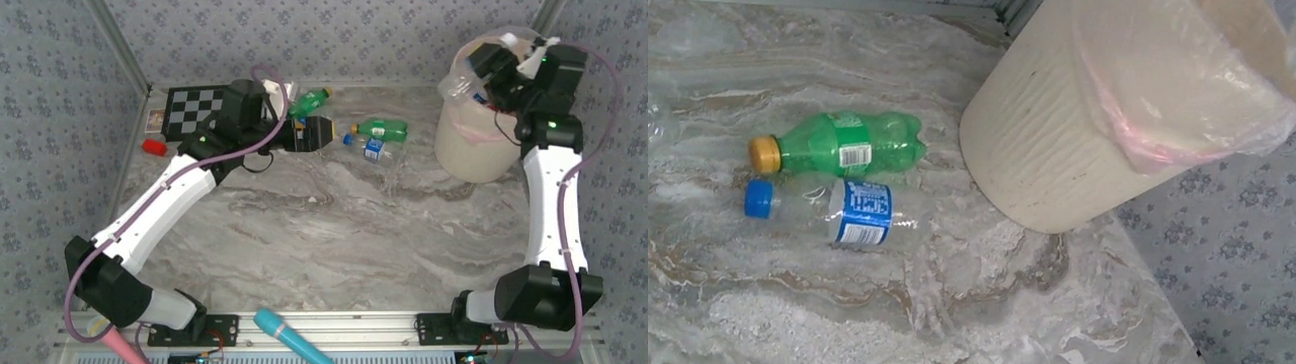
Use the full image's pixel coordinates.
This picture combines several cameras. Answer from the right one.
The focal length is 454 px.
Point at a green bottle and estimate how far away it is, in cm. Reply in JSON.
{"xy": [842, 147], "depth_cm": 39.5}
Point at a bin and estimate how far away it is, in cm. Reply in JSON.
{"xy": [1044, 153], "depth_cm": 46.6}
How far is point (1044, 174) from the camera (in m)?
0.48
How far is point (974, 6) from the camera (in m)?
0.74
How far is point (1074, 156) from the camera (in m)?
0.45
